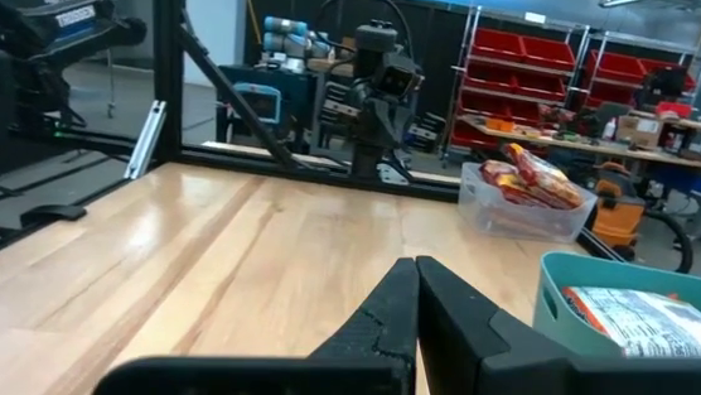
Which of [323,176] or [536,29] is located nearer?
[323,176]

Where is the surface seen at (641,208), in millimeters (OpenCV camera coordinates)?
(1954, 76, 2622)

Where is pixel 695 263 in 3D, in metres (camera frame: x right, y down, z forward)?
(2.496, 0.474, 2.790)

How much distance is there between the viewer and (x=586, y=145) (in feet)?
9.396

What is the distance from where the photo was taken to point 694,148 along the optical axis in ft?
10.384

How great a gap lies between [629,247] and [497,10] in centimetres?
299.2

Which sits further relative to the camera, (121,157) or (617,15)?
(617,15)

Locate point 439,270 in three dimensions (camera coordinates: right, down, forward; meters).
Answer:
(0.021, 0.017, 0.093)

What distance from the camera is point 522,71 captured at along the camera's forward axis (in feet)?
12.569

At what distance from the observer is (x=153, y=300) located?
1.225 feet

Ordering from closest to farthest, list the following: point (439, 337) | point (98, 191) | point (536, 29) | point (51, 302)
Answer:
point (439, 337) < point (51, 302) < point (98, 191) < point (536, 29)

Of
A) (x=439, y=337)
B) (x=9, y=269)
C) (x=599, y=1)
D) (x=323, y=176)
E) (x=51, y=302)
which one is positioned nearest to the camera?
(x=439, y=337)

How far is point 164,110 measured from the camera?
71.2cm

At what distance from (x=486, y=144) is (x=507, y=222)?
315.1 centimetres

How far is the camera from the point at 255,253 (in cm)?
48.0

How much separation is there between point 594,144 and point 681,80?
1474 mm

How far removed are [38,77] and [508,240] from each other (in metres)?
0.824

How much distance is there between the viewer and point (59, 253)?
0.427 m

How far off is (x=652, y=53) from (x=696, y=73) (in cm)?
54.1

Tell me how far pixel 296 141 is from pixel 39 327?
2663 millimetres

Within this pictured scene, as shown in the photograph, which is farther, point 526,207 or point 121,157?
point 121,157

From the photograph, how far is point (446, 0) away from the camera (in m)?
4.470

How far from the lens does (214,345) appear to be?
33.0cm
